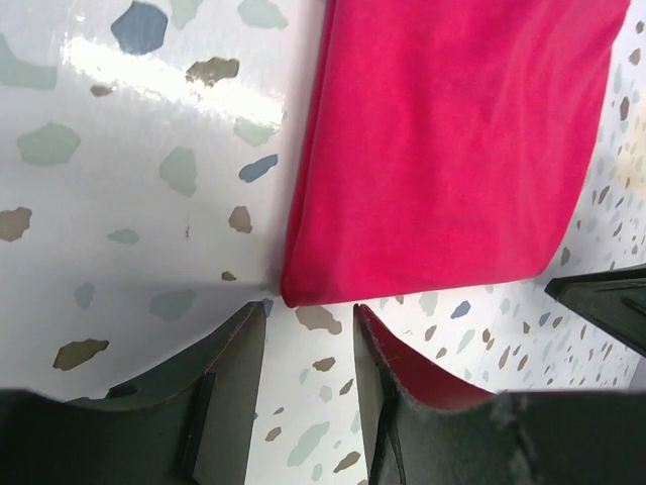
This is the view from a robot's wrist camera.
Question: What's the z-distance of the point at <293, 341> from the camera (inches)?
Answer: Somewhere near 6.9 inches.

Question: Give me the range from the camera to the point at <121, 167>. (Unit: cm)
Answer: The camera is 11.6 centimeters from the point at <121, 167>.

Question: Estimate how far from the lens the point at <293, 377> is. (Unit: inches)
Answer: 7.1 inches, roughly.

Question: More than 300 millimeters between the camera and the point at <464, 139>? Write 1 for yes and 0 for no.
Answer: 0

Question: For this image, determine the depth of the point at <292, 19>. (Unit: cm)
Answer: It's about 13.4 centimeters away.

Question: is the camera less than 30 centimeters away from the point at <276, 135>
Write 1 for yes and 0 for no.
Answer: 1

